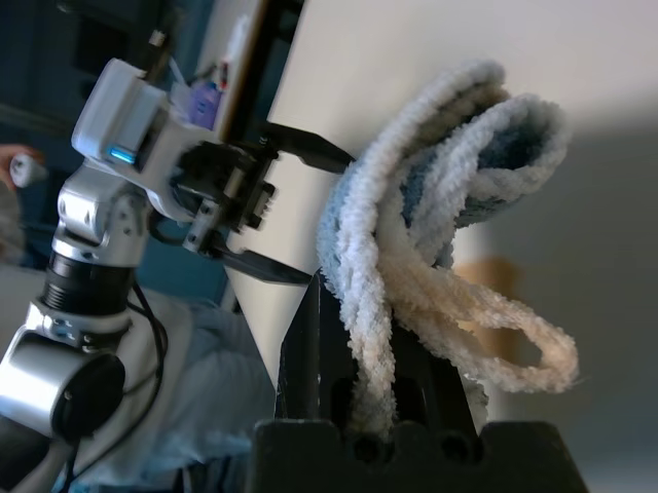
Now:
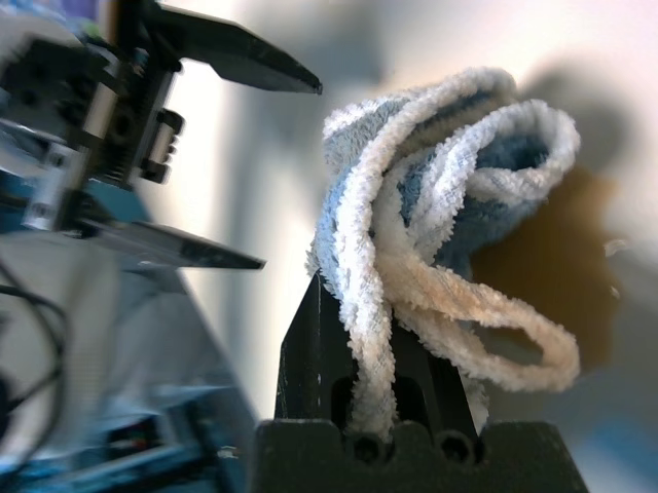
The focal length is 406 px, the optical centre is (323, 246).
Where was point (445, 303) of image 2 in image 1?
moved
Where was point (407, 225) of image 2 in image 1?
moved
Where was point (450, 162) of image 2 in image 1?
moved
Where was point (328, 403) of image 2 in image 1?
on the gripper
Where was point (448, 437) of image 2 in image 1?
on the gripper
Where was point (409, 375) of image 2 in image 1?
on the gripper
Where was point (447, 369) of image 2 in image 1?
on the gripper
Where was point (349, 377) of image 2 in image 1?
on the gripper
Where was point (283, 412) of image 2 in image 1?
on the gripper
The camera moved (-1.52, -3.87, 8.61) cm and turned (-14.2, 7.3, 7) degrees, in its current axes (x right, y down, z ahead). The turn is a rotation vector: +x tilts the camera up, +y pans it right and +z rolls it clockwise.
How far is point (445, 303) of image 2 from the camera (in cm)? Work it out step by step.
Match in image 1: it moved, so can't triangulate
Depth by eye ≈ 8.8 cm
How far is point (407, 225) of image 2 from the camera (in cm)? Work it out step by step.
Match in image 1: it moved, so can't triangulate
Depth by eye ≈ 9.7 cm
